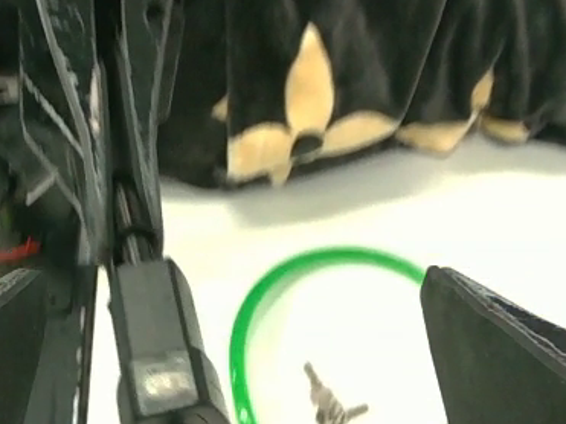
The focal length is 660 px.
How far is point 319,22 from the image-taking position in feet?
1.68

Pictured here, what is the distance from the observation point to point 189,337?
0.566 ft

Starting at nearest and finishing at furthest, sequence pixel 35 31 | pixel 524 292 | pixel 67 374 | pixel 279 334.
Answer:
1. pixel 35 31
2. pixel 67 374
3. pixel 279 334
4. pixel 524 292

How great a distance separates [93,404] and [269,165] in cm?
23.3

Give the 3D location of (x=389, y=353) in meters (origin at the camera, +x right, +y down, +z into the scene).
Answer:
(0.082, 0.109, 0.516)

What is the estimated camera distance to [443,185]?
630 mm

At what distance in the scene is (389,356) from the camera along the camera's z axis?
0.51 meters

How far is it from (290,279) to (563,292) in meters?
0.23

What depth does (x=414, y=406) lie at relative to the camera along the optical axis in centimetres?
49.0

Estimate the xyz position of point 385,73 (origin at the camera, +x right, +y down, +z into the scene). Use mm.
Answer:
(82, -112, 539)

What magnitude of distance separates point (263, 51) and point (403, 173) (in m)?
0.20

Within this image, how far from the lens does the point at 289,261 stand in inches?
21.85

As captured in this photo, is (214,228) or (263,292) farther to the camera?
(214,228)

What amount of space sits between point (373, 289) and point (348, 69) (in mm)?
180

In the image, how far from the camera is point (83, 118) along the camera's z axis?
0.678ft

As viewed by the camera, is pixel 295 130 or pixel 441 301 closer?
pixel 441 301

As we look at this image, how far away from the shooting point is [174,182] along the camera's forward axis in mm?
616

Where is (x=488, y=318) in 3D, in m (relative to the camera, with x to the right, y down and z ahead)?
(0.035, 0.018, 0.114)

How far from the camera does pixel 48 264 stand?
53.9 centimetres

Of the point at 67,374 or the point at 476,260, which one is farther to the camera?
the point at 476,260

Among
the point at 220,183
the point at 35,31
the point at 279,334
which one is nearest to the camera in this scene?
the point at 35,31

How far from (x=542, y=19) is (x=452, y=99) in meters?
0.10

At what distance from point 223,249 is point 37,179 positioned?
0.558ft
